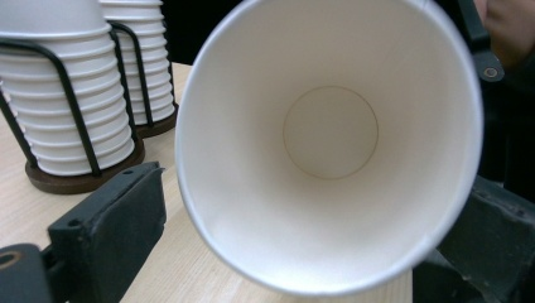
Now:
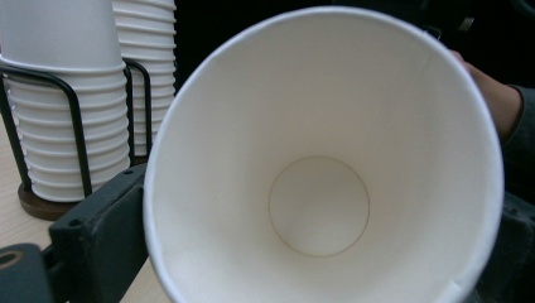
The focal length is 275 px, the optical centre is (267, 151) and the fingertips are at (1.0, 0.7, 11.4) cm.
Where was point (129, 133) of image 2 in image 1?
[125, 101]
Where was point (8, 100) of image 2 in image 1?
out of view
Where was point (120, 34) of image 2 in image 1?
out of view
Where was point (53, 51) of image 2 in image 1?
[29, 15]
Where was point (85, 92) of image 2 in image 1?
[72, 60]
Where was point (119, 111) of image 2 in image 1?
[111, 78]
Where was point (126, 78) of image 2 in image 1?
[114, 42]
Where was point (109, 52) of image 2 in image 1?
[89, 13]
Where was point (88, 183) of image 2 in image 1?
[93, 155]
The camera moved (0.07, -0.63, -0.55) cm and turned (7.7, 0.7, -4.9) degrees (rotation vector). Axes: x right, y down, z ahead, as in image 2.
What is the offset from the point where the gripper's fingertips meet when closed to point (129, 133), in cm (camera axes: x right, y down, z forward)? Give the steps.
In image 1: (125, 101)
Lens distortion: small
Corrected for the turn = (125, 101) rotated by (-7.7, -0.7, 4.9) degrees = (127, 126)
Parallax in y = 126 − 133 = -7 px, too small to triangulate
Depth by eye ≈ 28.5 cm
Right of the camera = (x − centre x) × depth ÷ focal length = (129 − 267) × 28.5 ÷ 275 = -14.3 cm
Down from the camera = (y − centre y) × depth ÷ focal length = (133 − 151) × 28.5 ÷ 275 = -1.9 cm
From the fingertips = (right, down, depth) − fingertips = (-14.3, -1.9, 28.5) − (1.0, 0.7, 11.4) = (-15.3, -2.6, 17.1) cm
If I closed now, would that point be between the fingertips? no
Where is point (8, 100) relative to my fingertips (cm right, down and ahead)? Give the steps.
In image 1: out of view, so can't triangulate
Depth by eye ≈ 21.9 cm
Right of the camera ≈ -20.9 cm
Down from the camera ≈ -4.1 cm
From the fingertips = (right, down, depth) − fingertips = (-20.9, -4.1, 21.9) − (1.0, 0.7, 11.4) = (-21.9, -4.8, 10.5) cm
If I closed now, would that point be between the fingertips? no
